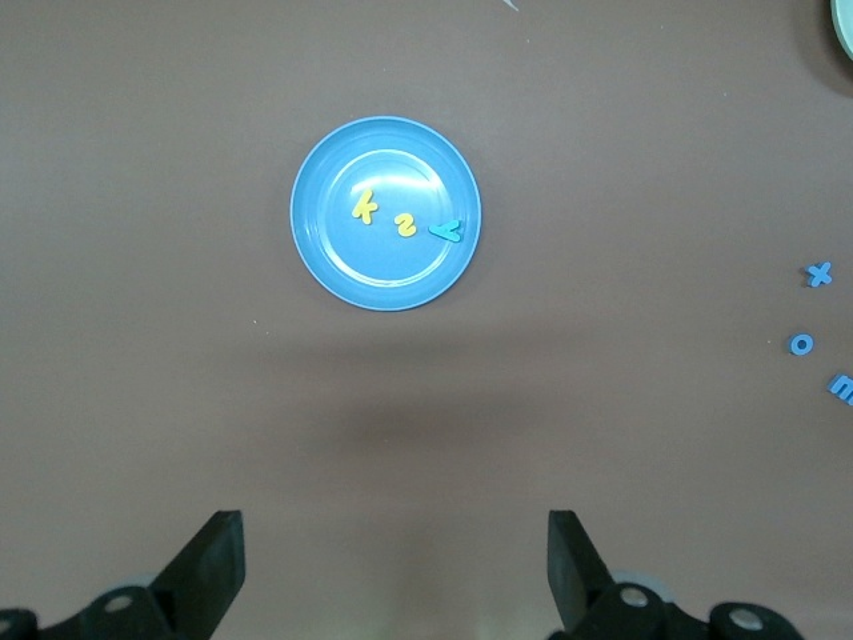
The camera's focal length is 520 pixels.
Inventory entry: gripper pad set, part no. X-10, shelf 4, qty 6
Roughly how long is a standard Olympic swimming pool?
An Olympic pool is 50 metres long.
Robot, is the blue plate seen at (384,211) under 20 centimetres from your finger tips? Reply YES or NO.
NO
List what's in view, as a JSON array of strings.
["plate", "letter pieces", "gripper fingers", "brown-grey surface", "partial pale green object at the top right edge"]
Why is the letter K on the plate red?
The K isn't red, it's yellow.
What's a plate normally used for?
It's normally used for holding or serving food.
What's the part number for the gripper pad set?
X-10
